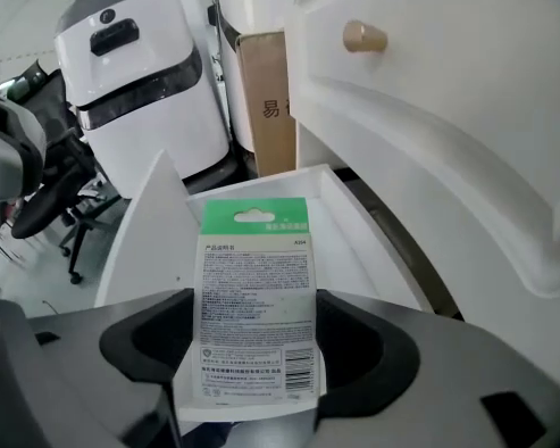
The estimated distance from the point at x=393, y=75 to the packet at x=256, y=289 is 6 in.
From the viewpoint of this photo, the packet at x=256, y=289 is 4 in away.
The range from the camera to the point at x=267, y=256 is 4 in.
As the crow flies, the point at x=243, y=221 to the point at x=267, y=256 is 1 in.
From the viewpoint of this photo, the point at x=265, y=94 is 12 in away.
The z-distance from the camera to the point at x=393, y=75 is 3 in.
